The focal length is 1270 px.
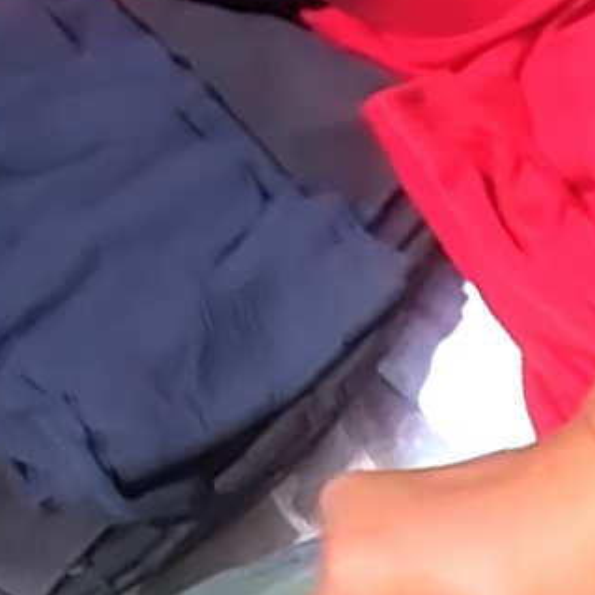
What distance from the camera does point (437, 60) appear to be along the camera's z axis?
0.761 m

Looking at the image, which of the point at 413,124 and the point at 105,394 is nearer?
the point at 105,394

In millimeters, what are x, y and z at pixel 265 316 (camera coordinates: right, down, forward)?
(-15, 9, 611)

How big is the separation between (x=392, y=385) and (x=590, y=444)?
1.250 feet

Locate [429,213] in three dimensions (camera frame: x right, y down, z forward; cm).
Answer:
(6.9, -4.4, 67.7)

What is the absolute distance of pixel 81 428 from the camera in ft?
1.770

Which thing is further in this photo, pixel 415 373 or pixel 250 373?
pixel 415 373

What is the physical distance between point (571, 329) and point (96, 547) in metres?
0.273

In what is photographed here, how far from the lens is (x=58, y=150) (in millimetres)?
657

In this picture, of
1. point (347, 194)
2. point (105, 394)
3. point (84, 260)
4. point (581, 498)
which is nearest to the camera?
point (581, 498)

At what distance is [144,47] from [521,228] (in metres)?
0.227

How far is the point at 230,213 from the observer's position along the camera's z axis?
26.22 inches

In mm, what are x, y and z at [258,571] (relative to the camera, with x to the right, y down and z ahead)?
(-17, 118, 545)

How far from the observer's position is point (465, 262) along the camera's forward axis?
680mm

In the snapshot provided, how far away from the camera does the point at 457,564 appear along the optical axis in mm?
315

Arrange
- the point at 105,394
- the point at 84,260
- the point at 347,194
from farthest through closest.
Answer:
the point at 347,194
the point at 84,260
the point at 105,394

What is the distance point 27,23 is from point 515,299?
294 mm

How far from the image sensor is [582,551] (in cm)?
31.2

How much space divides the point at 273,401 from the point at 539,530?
28.4 centimetres

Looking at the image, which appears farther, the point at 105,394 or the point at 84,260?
the point at 84,260

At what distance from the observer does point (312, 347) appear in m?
0.608

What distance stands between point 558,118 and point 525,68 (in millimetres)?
36

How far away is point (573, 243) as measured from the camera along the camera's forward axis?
0.668 metres
